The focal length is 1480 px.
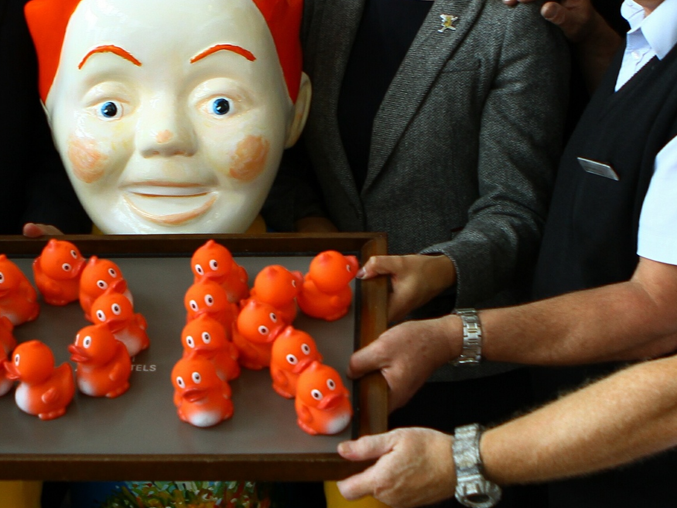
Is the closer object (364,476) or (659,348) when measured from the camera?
(364,476)

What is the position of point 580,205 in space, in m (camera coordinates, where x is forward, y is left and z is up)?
(2.38, -0.37, 0.08)

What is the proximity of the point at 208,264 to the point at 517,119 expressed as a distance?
71 cm

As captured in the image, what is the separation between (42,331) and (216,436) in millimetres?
347

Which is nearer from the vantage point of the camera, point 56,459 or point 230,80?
point 56,459

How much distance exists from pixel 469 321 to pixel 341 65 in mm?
566

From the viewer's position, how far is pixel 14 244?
7.16 ft

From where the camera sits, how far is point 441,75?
2.53m

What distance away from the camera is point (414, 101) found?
2.53 m

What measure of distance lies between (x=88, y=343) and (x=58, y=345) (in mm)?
125

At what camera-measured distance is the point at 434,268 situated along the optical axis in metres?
2.36

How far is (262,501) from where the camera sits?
7.57ft

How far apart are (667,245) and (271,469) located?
735 mm

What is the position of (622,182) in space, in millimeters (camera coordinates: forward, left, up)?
(2302, -424, 110)

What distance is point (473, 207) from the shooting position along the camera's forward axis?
2557 mm

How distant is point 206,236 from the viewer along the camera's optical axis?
222 cm

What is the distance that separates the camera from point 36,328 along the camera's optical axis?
209 cm

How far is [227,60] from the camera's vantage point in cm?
226

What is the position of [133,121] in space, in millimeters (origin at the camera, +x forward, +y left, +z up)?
(2260, 317, 204)

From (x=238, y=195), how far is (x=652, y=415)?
2.28ft
